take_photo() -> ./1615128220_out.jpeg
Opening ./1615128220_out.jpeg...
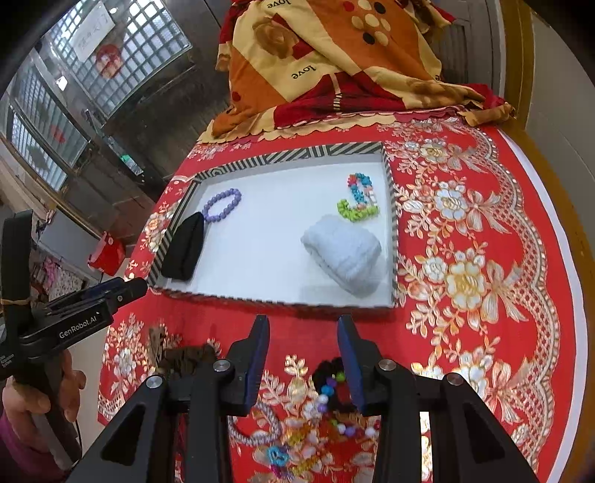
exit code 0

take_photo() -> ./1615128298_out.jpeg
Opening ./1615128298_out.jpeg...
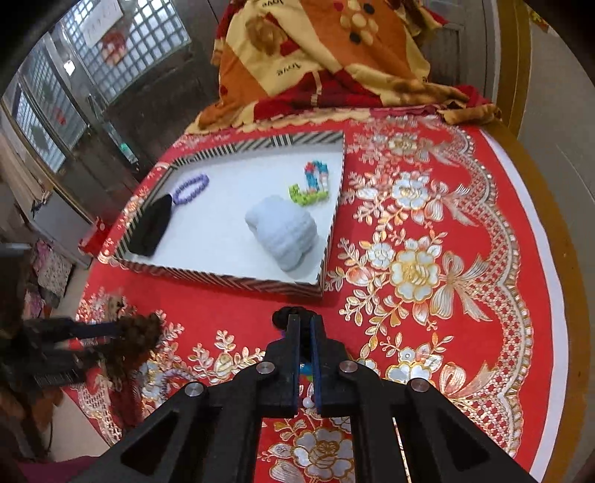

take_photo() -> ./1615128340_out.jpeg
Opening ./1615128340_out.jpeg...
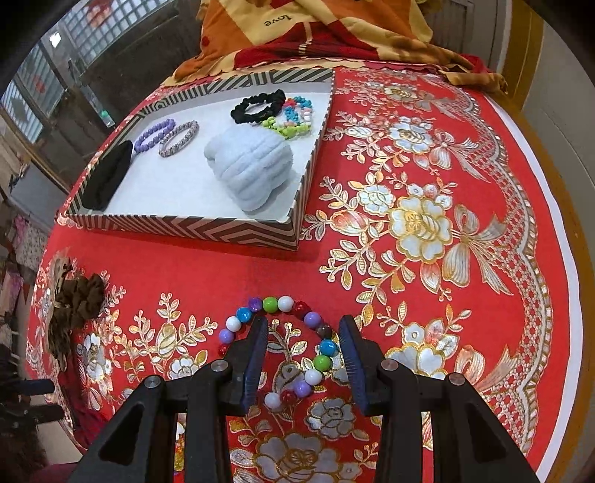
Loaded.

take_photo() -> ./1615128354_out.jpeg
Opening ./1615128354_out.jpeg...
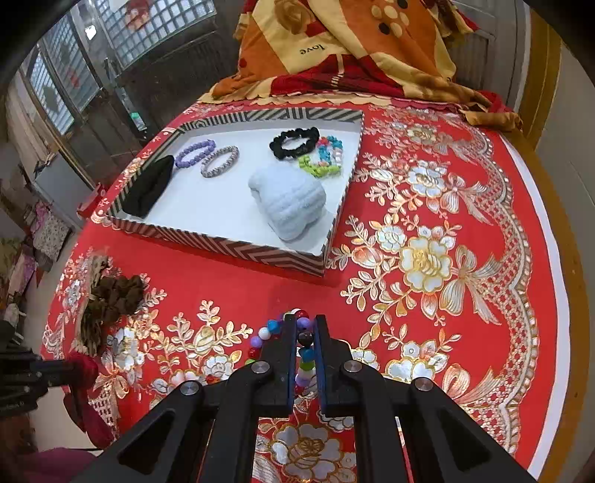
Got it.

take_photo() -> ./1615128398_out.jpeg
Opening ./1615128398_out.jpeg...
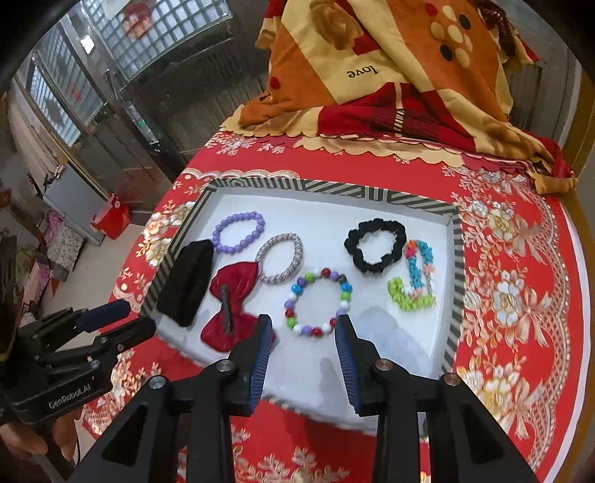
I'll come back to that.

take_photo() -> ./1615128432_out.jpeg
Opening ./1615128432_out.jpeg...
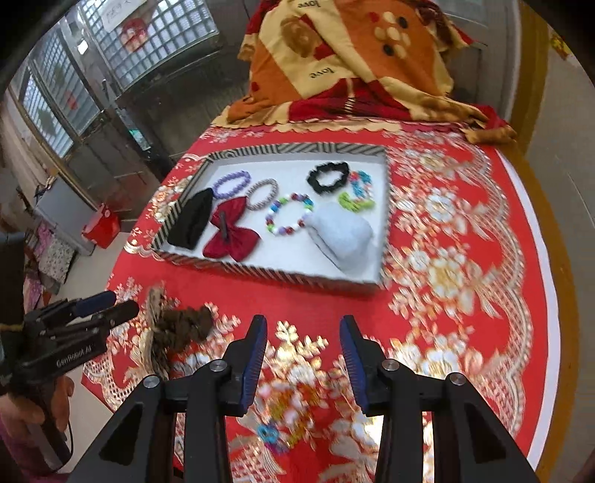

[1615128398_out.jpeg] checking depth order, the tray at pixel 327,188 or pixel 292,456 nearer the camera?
Pixel 292,456, I think.

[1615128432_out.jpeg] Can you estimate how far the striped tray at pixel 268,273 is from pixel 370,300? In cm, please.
My estimate is 11.6 cm.

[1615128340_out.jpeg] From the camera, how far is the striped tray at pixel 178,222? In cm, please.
13.6 cm from the camera.

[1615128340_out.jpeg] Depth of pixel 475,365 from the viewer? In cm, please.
Close to 10.2 cm.

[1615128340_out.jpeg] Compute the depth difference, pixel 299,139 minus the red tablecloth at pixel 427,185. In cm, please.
by 3.4 cm

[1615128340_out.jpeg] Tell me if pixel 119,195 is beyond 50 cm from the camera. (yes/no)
no

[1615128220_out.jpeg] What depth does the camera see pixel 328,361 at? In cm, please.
Around 19.6 cm.

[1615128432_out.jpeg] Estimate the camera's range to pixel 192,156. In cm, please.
Close to 48.0 cm.

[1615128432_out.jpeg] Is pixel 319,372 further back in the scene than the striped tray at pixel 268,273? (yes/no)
no

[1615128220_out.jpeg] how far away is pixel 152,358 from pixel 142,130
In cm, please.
~107.3 cm

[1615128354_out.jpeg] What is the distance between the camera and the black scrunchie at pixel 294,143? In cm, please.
Close to 28.1 cm.

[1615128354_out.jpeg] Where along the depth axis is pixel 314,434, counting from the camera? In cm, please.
Maybe 12.9 cm.

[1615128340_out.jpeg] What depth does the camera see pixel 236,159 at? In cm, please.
That's 13.1 cm.

